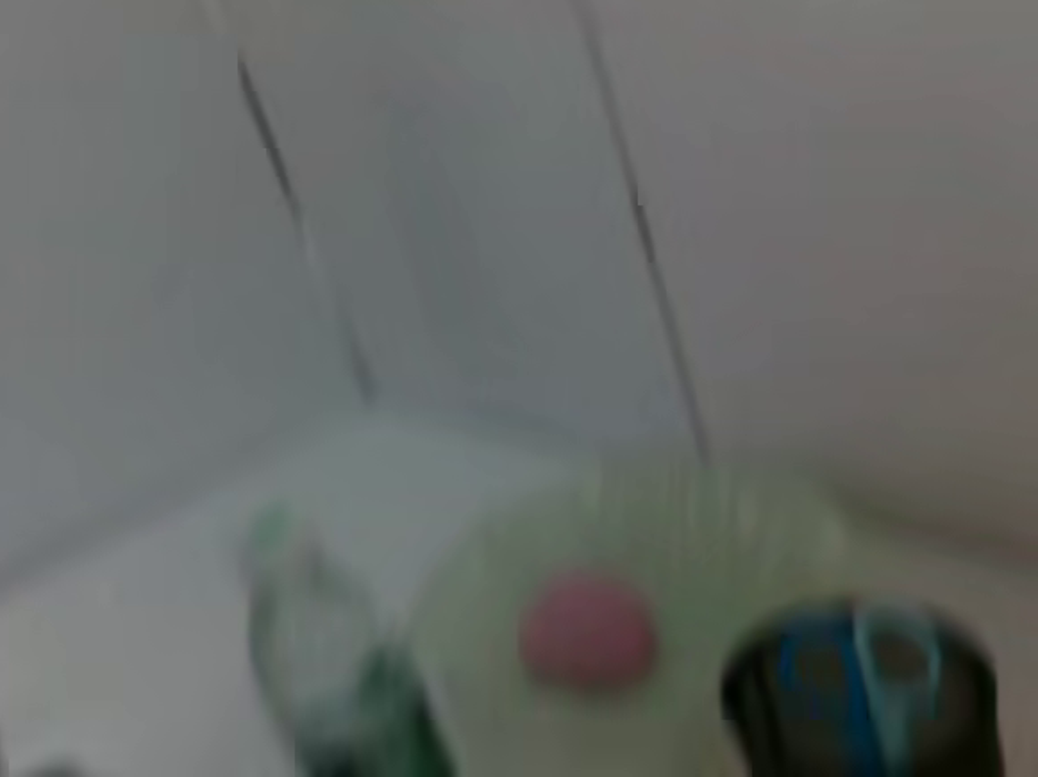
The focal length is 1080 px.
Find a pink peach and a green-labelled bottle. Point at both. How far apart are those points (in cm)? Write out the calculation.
Pink peach: at (586, 629), depth ≈ 50.3 cm
Green-labelled bottle: at (331, 668), depth ≈ 39.8 cm
Gap across the image ≈ 10.5 cm
Depth gap = 50.3 - 39.8 = 10.5 cm
Straight-line distance = sqrt(gap across the image^2 + depth gap^2) = sqrt(10.5^2 + 10.5^2) = 14.8 cm
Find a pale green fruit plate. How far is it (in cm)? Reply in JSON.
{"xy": [736, 520], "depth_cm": 57.4}
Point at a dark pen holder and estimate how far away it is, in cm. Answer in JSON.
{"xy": [785, 738], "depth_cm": 33.2}
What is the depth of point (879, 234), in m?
0.489
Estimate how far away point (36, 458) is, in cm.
81.8
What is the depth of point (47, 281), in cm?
79.5
